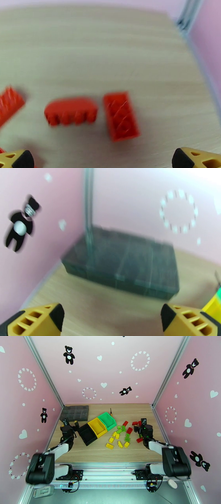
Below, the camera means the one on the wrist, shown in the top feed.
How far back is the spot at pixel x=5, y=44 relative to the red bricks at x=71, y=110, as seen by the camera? In this image, the spot at pixel x=5, y=44 is behind the red bricks at x=71, y=110 by roughly 3.7 inches.
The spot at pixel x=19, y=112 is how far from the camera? The spot at pixel x=19, y=112 appears at a camera distance of 8.0 inches.
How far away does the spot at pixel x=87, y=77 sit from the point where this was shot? From the viewpoint of this photo, the spot at pixel x=87, y=77 is 10.0 inches away.
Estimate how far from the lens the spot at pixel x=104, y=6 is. The spot at pixel x=104, y=6 has a depth from the camera of 16.1 inches.
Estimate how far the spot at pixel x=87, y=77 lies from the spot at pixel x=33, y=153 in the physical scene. The actual distance between the spot at pixel x=33, y=153 and the spot at pixel x=87, y=77 is close to 5.5 inches.
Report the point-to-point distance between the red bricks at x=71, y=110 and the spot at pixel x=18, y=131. The distance from the red bricks at x=71, y=110 to the spot at pixel x=18, y=131 is 3.2 inches.
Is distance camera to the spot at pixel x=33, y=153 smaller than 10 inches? yes
